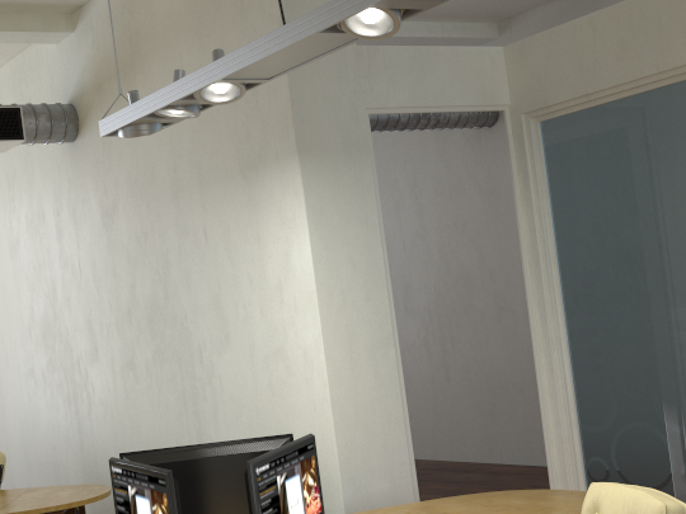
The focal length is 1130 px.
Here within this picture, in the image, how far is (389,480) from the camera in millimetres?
6899

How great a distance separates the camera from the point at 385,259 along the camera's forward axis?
23.3ft

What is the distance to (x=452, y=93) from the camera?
24.9ft

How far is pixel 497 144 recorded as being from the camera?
12.0 metres

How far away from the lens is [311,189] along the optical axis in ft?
22.3

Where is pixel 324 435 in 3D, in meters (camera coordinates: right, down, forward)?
(-0.11, 1.07, 6.75)

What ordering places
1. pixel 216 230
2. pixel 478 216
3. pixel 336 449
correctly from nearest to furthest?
pixel 336 449 → pixel 216 230 → pixel 478 216

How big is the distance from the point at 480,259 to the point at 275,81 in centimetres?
575

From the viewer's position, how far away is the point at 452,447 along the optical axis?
12.7 m

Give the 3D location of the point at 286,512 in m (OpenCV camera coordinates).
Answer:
(-0.23, 1.04, 4.58)

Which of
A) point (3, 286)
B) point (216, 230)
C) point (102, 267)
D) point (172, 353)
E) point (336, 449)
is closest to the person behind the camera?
point (336, 449)

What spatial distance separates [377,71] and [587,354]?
2265 millimetres

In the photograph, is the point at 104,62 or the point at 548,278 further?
the point at 104,62

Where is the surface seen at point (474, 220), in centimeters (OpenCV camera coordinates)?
(132, -37, 1226)

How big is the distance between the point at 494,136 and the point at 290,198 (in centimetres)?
550

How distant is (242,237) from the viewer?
286 inches

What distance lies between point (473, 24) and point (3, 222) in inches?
196

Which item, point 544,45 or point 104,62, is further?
point 104,62

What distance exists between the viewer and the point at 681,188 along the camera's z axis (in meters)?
7.05

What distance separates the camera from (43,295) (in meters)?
9.78

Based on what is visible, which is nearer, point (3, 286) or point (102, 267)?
point (102, 267)

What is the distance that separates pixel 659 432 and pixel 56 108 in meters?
5.02

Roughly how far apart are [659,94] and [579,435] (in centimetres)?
221
